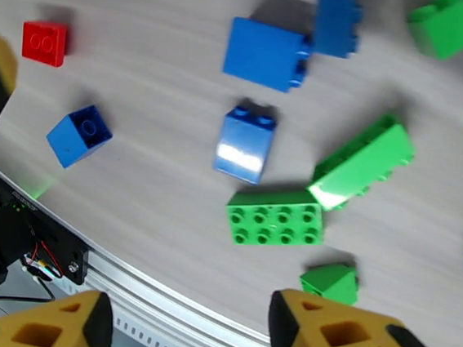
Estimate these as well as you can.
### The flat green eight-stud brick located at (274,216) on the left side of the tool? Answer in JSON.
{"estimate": false}

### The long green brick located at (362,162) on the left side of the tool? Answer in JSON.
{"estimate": false}

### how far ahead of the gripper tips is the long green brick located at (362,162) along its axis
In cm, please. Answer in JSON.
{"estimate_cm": 8.3}

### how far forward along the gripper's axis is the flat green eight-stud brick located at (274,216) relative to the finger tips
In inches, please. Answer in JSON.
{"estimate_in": 4.2}

